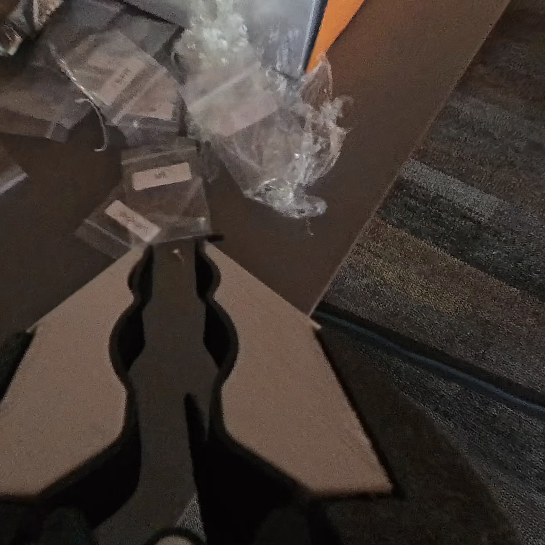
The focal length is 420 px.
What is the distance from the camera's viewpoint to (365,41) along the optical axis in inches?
10.23

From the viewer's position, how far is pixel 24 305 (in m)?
0.19

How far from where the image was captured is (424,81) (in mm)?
253

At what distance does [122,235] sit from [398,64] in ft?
0.57

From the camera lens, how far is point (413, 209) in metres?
1.46

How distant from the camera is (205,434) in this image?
180 mm

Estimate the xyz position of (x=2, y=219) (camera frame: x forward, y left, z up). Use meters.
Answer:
(0.202, 0.146, 0.029)

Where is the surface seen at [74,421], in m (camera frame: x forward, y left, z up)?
(0.067, 0.035, -0.026)

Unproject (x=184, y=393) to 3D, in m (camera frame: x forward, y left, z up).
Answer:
(0.184, 0.042, -0.054)

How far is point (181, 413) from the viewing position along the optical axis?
0.595 ft

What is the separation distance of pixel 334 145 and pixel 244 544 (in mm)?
184

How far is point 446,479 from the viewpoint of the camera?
2.79 inches

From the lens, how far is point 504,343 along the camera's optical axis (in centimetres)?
133.8

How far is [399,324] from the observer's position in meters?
1.33
